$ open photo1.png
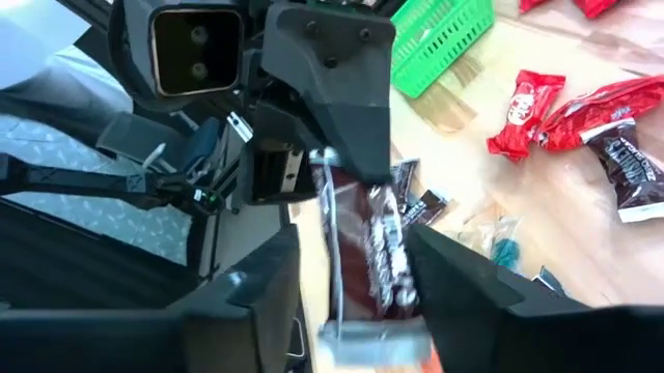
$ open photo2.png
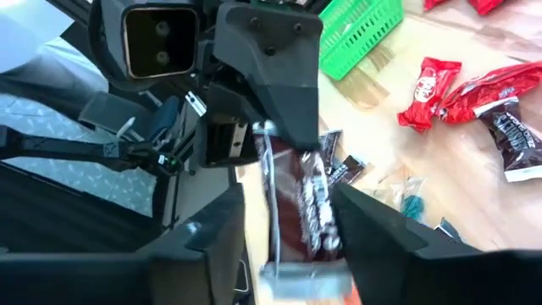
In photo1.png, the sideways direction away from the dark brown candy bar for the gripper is left.
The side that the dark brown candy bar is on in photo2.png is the right.
